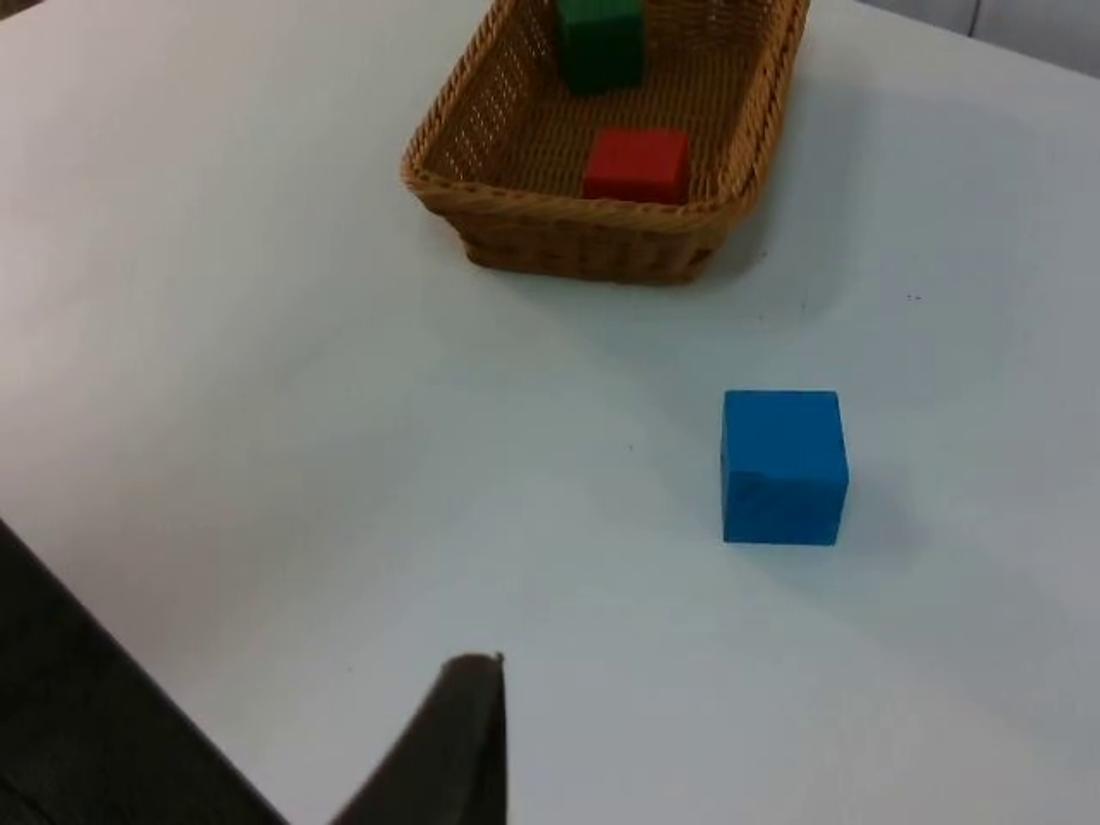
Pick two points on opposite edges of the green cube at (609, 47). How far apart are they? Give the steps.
Real size ~ 5.5 cm
Edge pixels: (559, 47), (643, 47)
Size in pixels = 643 - 559 = 84 px
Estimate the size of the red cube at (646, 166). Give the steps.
Real size ~ 5.3 cm
Edge pixels: (588, 166), (688, 166)
Size in pixels = 688 - 588 = 100 px
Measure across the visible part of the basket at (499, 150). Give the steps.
Real size ~ 19.7 cm
Edge pixels: (411, 142), (776, 142)
Size in pixels = 776 - 411 = 365 px
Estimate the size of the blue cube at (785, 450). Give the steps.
Real size ~ 6.7 cm
Edge pixels: (785, 391), (785, 543)
Size in pixels = 543 - 391 = 152 px
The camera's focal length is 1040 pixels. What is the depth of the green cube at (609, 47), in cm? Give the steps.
Depth = focal length * real size / size in pixels = 1040 * 5.5 / 84 = 68.1 cm
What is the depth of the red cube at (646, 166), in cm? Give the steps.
Depth = focal length * real size / size in pixels = 1040 * 5.3 / 100 = 55.1 cm
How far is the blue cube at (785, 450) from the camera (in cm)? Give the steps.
Depth = focal length * real size / size in pixels = 1040 * 6.7 / 152 = 45.8 cm
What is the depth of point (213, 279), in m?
0.615
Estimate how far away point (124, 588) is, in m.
0.476
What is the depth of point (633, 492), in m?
0.491
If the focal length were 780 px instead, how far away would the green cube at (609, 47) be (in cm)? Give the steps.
Depth = focal length * real size / size in pixels = 780 * 5.5 / 84 = 51.1 cm
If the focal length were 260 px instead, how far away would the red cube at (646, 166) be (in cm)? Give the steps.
Depth = focal length * real size / size in pixels = 260 * 5.3 / 100 = 13.8 cm
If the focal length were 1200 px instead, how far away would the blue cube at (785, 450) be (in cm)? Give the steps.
Depth = focal length * real size / size in pixels = 1200 * 6.7 / 152 = 52.9 cm
